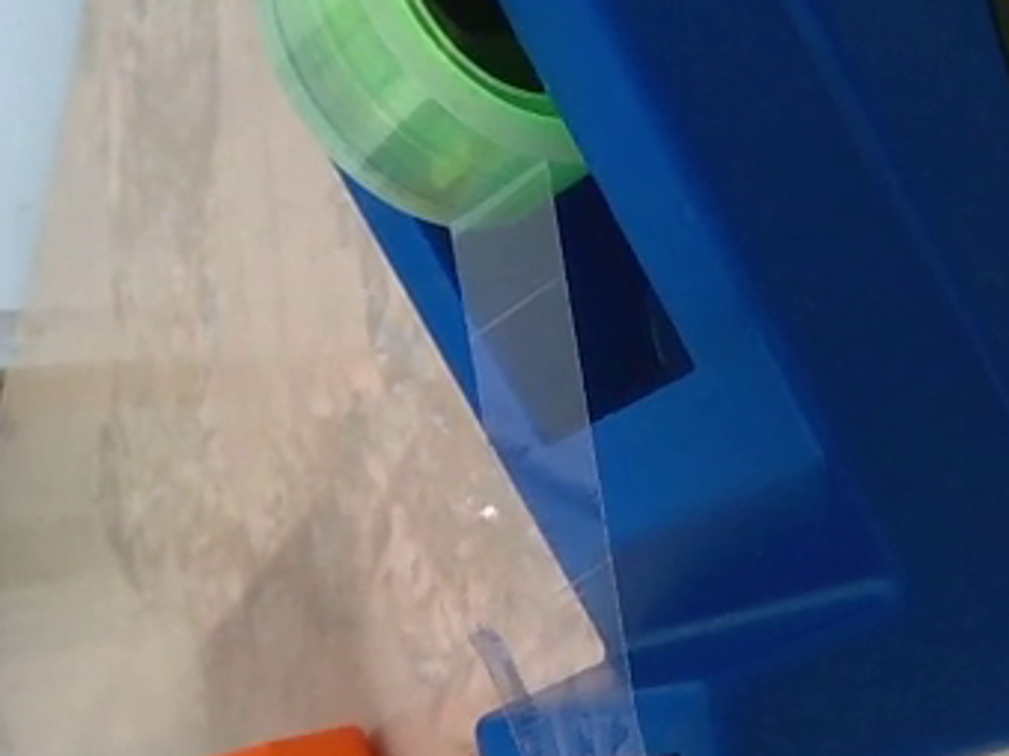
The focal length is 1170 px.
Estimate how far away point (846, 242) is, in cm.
11.5
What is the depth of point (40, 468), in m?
0.597
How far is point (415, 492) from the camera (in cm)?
28.0
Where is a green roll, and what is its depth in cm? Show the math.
Position in the image: (400, 61)
Edge pixels: (281, 79), (496, 0)
Size in the image = √((496 - 281)² + (79 - 0)²) = 229 px
Real size ≈ 2.4 cm
Depth = focal length × real size / size in the image = 1170 × 2.4 / 229 = 12.3 cm
